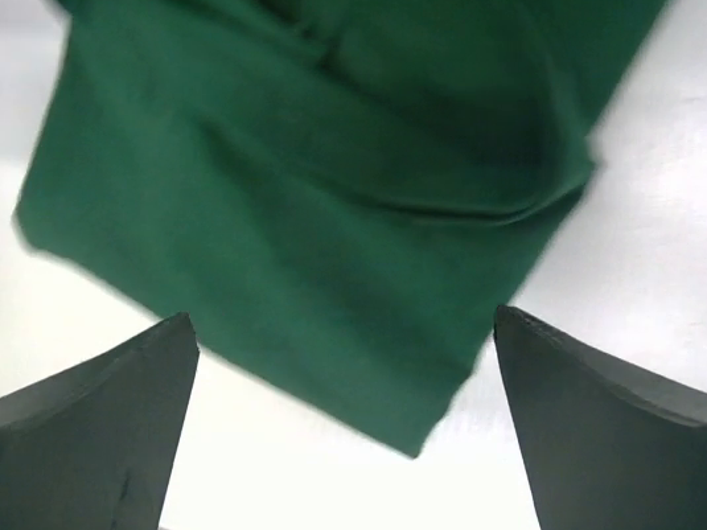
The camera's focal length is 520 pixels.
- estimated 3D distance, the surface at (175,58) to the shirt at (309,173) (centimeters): 7.9
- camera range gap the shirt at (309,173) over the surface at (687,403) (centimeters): 15.3
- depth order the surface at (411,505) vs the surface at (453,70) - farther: surface at (411,505)
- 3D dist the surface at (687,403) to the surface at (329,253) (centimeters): 17.4
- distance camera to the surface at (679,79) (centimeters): 19.3
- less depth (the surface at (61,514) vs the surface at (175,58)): surface at (61,514)
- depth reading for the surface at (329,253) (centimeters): 24.1
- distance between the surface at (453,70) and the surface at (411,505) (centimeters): 22.0
